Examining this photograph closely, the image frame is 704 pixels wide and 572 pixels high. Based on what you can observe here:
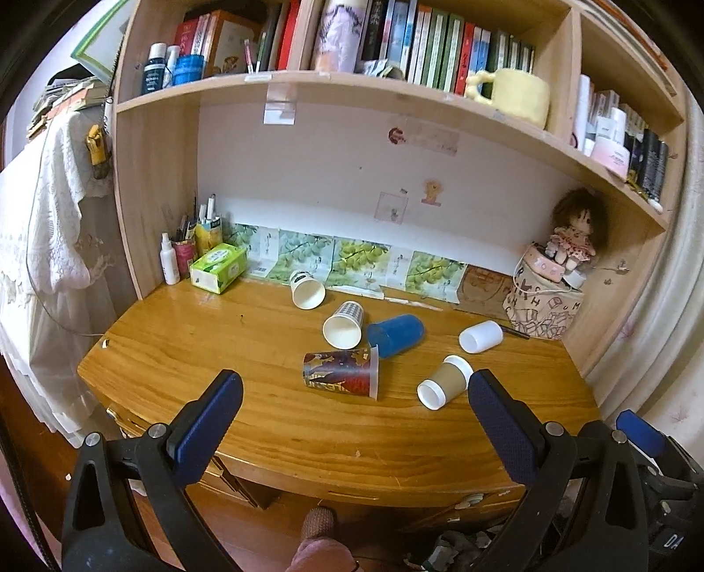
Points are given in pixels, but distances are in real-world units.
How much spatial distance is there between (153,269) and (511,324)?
3.153 ft

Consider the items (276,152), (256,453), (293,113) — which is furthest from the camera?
(276,152)

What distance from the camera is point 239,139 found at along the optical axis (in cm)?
57.6

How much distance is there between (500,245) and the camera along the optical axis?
0.655 metres

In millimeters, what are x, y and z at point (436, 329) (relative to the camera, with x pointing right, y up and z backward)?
(195, -81, -605)

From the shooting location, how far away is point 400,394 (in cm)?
44.0

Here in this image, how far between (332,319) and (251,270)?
33.2 cm

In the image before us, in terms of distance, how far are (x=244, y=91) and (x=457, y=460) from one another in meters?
0.879

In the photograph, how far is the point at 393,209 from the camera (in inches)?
25.44

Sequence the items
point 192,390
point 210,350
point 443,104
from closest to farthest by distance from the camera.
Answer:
point 443,104
point 192,390
point 210,350

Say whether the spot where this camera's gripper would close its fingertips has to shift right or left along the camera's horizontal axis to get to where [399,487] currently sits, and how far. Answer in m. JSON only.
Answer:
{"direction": "right", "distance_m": 0.064}

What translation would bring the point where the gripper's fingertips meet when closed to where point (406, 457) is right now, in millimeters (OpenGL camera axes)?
(79, -204, -209)

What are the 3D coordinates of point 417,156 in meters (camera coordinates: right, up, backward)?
(0.153, 0.324, -0.567)

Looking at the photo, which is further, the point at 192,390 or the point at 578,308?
the point at 578,308

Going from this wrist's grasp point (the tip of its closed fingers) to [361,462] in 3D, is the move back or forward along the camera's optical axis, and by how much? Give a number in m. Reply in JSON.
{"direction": "forward", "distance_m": 0.197}

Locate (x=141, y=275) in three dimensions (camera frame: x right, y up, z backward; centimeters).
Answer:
(-50.3, 4.6, -50.2)

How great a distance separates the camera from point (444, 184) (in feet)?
1.948

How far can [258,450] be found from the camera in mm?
316

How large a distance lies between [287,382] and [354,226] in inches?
16.81

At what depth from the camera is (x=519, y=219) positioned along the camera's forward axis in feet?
1.995

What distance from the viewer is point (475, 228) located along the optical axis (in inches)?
25.26

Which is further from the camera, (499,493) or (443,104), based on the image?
(499,493)

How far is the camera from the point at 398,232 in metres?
0.679

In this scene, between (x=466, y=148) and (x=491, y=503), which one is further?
(x=466, y=148)

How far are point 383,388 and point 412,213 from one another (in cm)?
42.7

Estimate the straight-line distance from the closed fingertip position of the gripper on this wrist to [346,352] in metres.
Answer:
0.289

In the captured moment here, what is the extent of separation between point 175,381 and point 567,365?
0.902 metres
